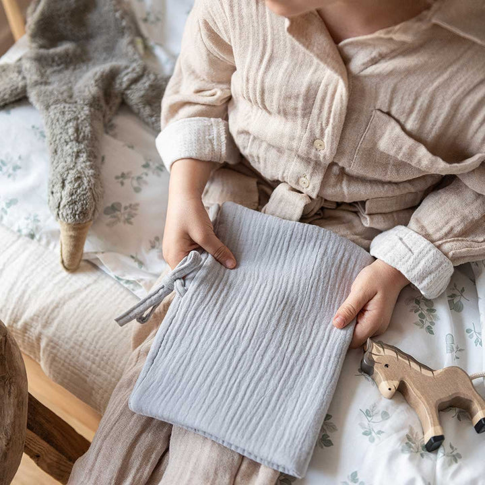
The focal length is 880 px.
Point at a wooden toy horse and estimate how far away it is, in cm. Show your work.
Pixel: (424, 389)
Endpoints: (364, 352), (484, 425)
Apparent size = √((484 − 364)² + (425 − 352)²) = 140 px
True size ≈ 13.2 cm
Depth = focal length × true size ÷ apparent size = 880 × 13.2 ÷ 140 = 83.0 cm
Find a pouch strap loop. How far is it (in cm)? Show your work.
Pixel: (162, 291)
Endpoints: (120, 326), (200, 256)
Apparent size = √((200 − 120)² + (326 − 256)²) = 106 px
True size ≈ 10.9 cm
Depth = focal length × true size ÷ apparent size = 880 × 10.9 ÷ 106 = 90.5 cm
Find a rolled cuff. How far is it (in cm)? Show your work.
Pixel: (197, 141)
Endpoints: (155, 141), (235, 143)
Apparent size = √((235 − 155)² + (143 − 141)²) = 80 px
True size ≈ 8.8 cm
Depth = focal length × true size ÷ apparent size = 880 × 8.8 ÷ 80 = 96.8 cm
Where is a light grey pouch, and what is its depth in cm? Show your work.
Pixel: (252, 338)
Endpoints: (216, 439), (295, 223)
Apparent size = √((295 − 216)² + (439 − 223)²) = 230 px
True size ≈ 22.5 cm
Depth = focal length × true size ÷ apparent size = 880 × 22.5 ÷ 230 = 86.1 cm
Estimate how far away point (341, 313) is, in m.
0.865
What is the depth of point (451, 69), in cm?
81.6
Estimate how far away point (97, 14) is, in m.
1.193
